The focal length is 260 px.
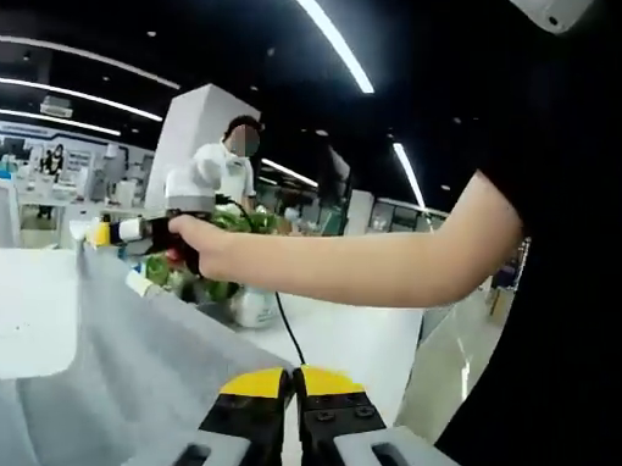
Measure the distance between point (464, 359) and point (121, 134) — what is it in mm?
7773

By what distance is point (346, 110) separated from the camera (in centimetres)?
344.8

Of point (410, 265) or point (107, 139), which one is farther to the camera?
point (107, 139)

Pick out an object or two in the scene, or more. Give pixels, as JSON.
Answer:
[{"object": "soft grey cloth towel", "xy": [107, 369]}]

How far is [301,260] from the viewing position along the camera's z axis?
247mm

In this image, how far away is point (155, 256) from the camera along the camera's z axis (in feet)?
2.097

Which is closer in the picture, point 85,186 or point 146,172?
point 85,186

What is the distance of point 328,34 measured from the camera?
160.9cm

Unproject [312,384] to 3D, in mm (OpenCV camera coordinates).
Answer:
(1, 59, 89)

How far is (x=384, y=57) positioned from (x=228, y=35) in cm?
169.3

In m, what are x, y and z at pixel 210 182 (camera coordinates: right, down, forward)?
(-0.121, -0.063, 0.293)

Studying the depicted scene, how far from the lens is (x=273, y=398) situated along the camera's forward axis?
78 mm

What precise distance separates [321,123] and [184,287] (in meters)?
3.933

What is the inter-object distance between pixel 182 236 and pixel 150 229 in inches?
1.65

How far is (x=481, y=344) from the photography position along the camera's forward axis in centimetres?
333.1

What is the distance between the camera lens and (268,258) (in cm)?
25.0

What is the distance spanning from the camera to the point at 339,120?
3772 millimetres

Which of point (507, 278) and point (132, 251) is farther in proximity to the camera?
point (507, 278)
